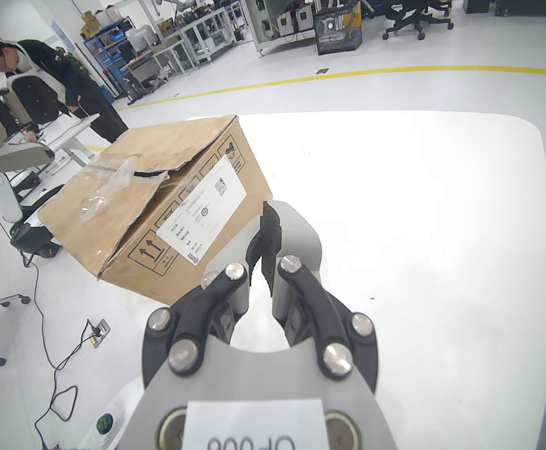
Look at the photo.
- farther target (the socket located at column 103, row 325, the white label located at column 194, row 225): socket
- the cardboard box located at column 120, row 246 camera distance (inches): 7.2
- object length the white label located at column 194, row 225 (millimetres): 120
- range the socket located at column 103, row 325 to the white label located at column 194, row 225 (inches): 52.2
